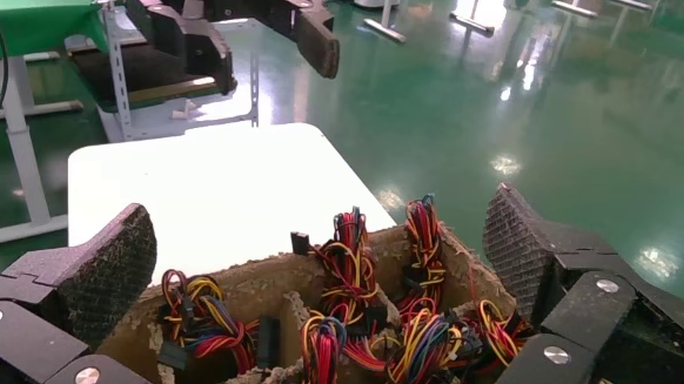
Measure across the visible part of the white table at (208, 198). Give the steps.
Physical size ≈ 52.9 cm
Edge pixels: (69, 222), (355, 174)
Size in the image = √((355 − 69)² + (222 − 174)²) = 290 px
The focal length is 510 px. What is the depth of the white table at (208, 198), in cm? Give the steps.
Distance = focal length × physical size / size in the image = 510 × 52.9 / 290 = 93.0 cm
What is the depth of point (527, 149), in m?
2.31
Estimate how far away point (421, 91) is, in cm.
279.3
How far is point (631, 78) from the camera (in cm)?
296.7
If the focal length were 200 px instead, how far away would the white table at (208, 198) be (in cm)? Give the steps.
Distance = focal length × physical size / size in the image = 200 × 52.9 / 290 = 36.5 cm
